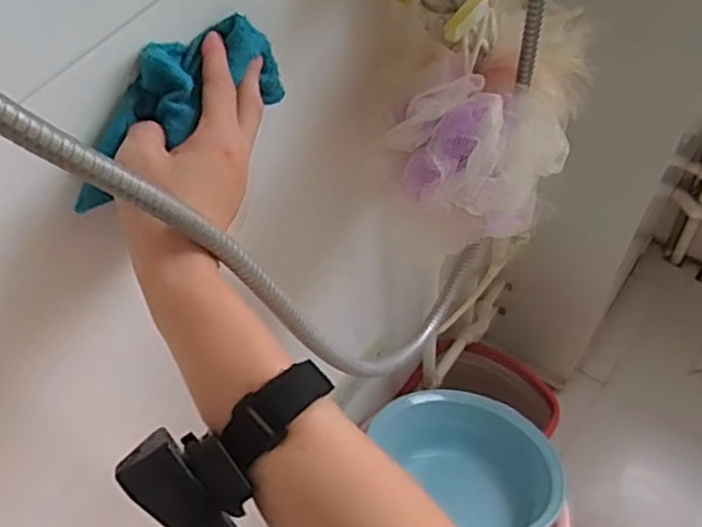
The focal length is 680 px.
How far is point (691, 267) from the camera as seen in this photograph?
153.5cm

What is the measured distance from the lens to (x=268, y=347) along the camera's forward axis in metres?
0.341

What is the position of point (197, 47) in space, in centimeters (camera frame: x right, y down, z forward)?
(-9.1, -12.9, 40.2)

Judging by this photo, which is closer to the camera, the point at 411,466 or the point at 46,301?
the point at 46,301

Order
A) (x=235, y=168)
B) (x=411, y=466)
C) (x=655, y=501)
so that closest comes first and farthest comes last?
(x=235, y=168)
(x=411, y=466)
(x=655, y=501)

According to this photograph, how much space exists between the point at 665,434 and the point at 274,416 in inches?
47.41

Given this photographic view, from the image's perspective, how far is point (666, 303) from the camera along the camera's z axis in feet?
5.009

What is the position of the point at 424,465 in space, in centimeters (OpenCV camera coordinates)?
(10.7, 29.4, 98.5)

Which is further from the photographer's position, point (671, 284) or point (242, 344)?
point (671, 284)

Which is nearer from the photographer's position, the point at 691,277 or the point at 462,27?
the point at 462,27

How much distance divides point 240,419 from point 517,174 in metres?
0.295

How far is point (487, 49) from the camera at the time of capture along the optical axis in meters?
0.549

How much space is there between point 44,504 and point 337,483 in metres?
1.055

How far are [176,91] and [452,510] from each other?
30.64 inches

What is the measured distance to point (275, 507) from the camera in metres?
0.314

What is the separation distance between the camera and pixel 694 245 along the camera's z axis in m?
1.485

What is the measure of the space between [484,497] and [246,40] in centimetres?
75.4

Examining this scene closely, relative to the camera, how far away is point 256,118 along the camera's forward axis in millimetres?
405

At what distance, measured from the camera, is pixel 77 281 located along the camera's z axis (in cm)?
41.2

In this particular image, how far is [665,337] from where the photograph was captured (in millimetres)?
1524

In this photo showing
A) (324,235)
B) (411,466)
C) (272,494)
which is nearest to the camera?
(272,494)

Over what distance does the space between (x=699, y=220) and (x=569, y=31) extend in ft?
3.366

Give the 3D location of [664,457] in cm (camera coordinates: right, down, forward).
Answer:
(59.8, 37.1, 128.9)
